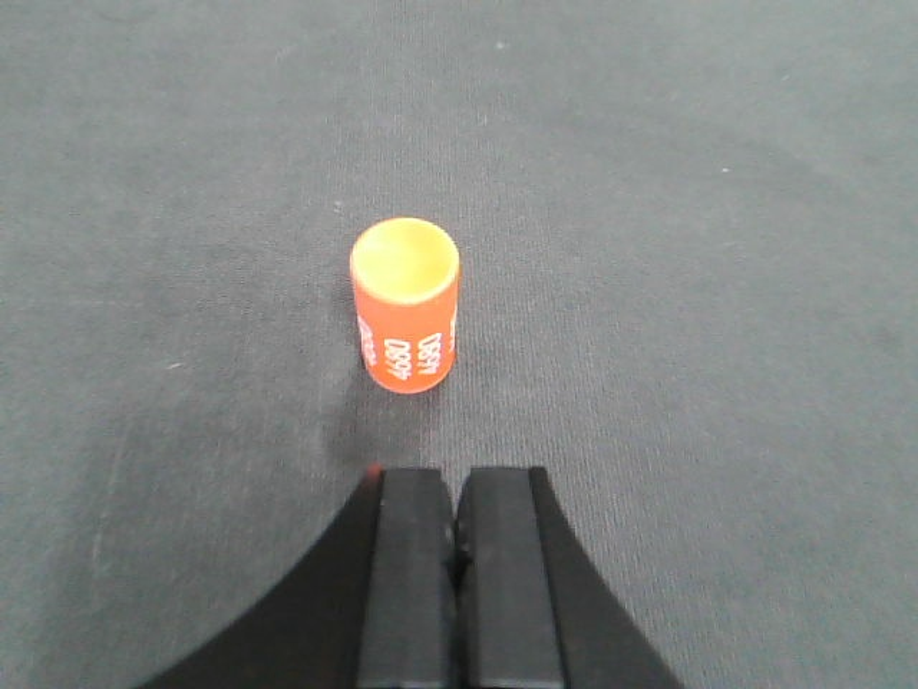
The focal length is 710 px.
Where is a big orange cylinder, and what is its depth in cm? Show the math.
Pixel: (403, 259)
Edges: (356, 305), (456, 305)
Size in pixels = 456 - 356 = 100 px
True size ≈ 4.2 cm
Depth = focal length * true size / size in pixels = 710 * 4.2 / 100 = 29.8 cm
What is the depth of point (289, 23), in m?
0.498
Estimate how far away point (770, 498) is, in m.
0.317
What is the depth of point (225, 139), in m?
0.437
